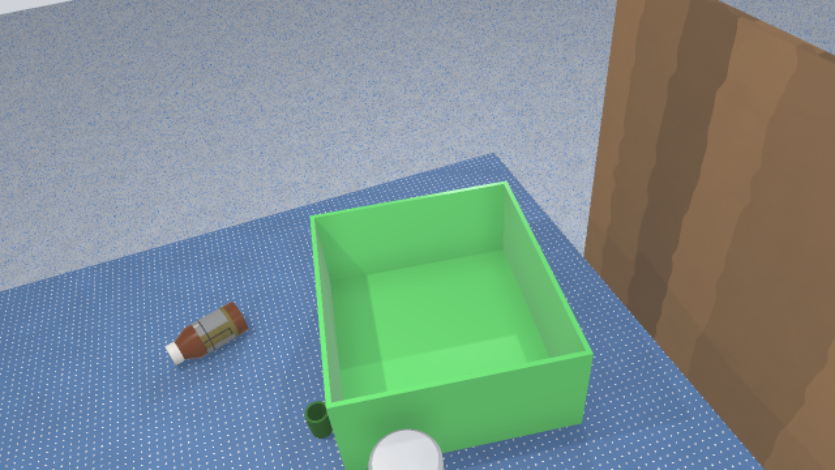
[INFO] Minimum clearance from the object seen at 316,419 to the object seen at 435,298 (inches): 0.3
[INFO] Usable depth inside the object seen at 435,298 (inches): 5.1
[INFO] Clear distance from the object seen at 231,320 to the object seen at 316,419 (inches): 7.2
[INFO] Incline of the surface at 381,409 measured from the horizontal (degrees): 90
